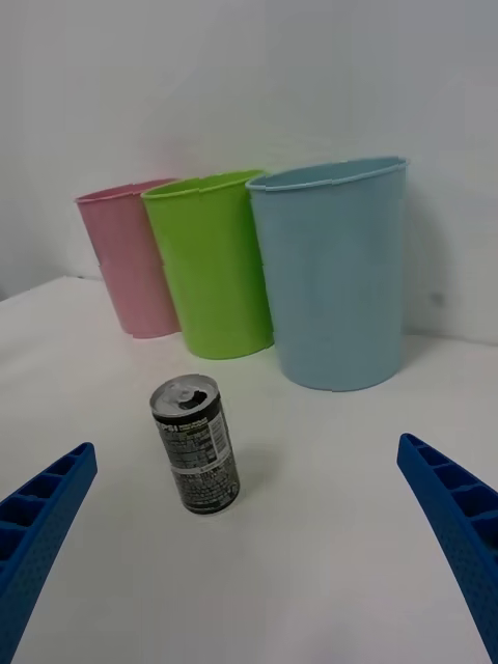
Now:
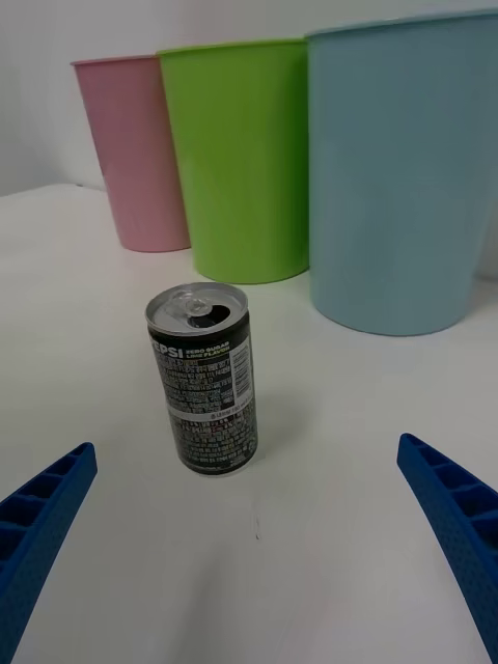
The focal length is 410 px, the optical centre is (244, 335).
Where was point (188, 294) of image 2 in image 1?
[177, 385]
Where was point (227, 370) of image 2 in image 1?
[208, 436]
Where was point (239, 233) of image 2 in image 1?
[217, 320]
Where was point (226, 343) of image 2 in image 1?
[205, 418]
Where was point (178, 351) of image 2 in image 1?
[174, 427]
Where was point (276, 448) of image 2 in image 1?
[254, 489]
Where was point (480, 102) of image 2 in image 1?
[368, 226]
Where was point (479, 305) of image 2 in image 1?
[412, 357]
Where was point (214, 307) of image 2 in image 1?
[195, 393]
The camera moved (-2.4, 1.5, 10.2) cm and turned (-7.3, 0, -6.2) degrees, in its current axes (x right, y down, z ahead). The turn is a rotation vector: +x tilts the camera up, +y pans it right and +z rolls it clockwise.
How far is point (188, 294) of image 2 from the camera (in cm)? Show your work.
Same point in image 1: (177, 385)
Lens distortion: small
With the camera's turn undone = (177, 385) rotated by (7.3, 0, 6.2) degrees = (175, 325)
Disparity in y = 325 − 294 = 31 px
Pixels from centre = 325 − 335 = -10 px
Depth = (focal length × move down − pixels from centre × move ahead) ÷ disparity = (410 × 1.5 − (-10) × 10.2) ÷ 31 = (615 − (-102)) ÷ 31 = 717 ÷ 31 = 23.1 cm
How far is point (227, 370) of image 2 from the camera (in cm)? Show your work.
Same point in image 1: (208, 436)
Lens distortion: small
With the camera's turn undone = (208, 436) rotated by (7.3, 0, 6.2) degrees = (201, 378)
Disparity in x = 201 − 227 = -26 px
Pixels from centre = 201 − 244 = -43 px
Depth = (focal length × move right − pixels from centre × move ahead) ÷ disparity = (410 × (-2.4) − (-43) × 10.2) ÷ (-26) = (-984 − (-438.6)) ÷ (-26) = -545.4 ÷ (-26) = 21.0 cm
